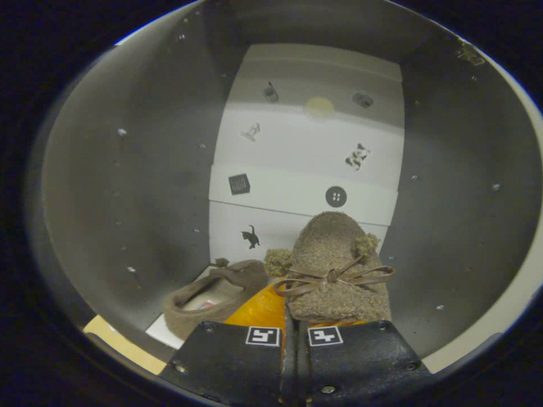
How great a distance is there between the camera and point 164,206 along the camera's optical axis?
204mm

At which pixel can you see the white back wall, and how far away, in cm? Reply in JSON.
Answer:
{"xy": [310, 152], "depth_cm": 28.4}

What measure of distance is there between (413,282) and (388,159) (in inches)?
9.32

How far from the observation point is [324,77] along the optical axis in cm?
25.7

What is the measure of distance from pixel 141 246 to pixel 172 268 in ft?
0.258

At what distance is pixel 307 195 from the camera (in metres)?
0.293

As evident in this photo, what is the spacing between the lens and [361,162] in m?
0.272

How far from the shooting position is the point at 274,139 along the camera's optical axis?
29.1 centimetres

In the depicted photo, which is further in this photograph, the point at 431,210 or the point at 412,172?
the point at 412,172

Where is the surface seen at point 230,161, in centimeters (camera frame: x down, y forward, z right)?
(-8.3, 30.6, -7.3)

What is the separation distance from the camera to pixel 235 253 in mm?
328

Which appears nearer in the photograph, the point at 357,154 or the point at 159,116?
the point at 159,116

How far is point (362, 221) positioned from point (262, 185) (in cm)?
18.6

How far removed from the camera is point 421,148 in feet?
0.646

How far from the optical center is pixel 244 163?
0.303m

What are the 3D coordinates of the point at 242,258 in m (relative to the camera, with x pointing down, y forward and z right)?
(0.118, 0.326, -0.056)

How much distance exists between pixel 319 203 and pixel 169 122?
262 millimetres

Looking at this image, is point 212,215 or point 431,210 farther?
point 212,215
